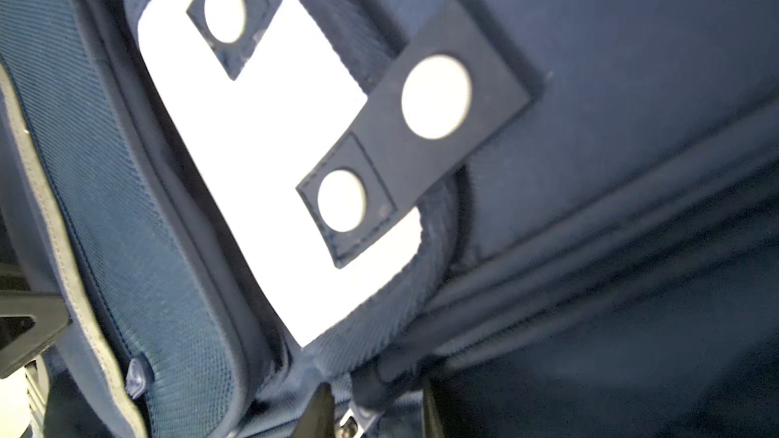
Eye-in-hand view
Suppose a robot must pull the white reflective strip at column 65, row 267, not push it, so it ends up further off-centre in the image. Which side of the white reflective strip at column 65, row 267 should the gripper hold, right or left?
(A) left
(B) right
A
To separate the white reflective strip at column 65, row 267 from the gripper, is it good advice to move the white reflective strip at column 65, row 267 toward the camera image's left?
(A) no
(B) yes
B
